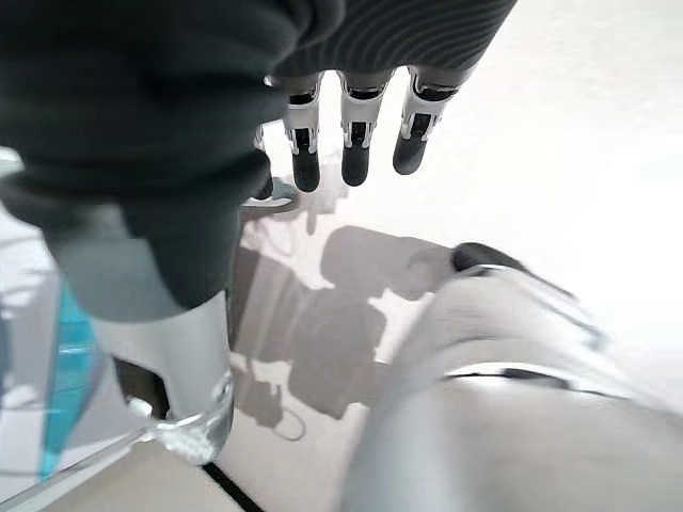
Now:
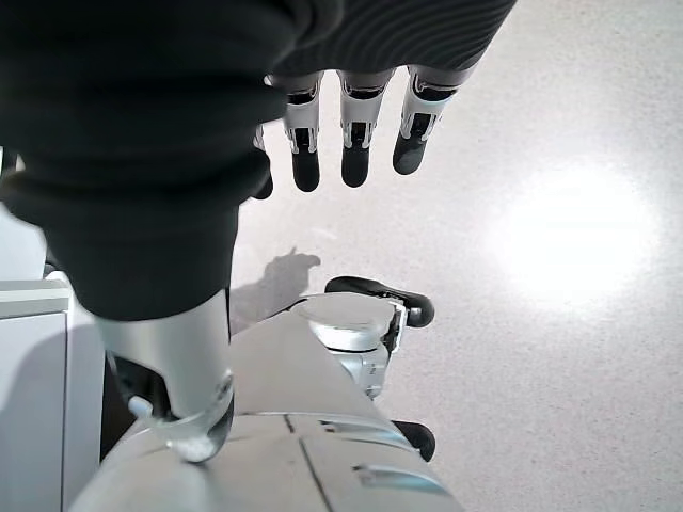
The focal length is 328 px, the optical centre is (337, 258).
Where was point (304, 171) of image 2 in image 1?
on the gripper
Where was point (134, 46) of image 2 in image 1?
on the gripper
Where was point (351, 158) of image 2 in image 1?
on the gripper
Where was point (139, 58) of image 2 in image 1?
on the gripper
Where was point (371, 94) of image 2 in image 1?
on the gripper
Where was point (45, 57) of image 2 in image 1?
on the gripper
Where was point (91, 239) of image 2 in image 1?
on the gripper
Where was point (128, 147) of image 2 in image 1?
on the gripper
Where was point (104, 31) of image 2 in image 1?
on the gripper
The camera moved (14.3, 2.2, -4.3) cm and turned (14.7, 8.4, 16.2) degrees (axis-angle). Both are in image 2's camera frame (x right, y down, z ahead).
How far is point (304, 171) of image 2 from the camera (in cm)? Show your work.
Same point in image 1: it moves with the camera, so can't triangulate
Depth by eye ≈ 15.2 cm
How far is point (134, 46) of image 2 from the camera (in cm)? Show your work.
Same point in image 1: it moves with the camera, so can't triangulate
Depth by eye ≈ 4.1 cm
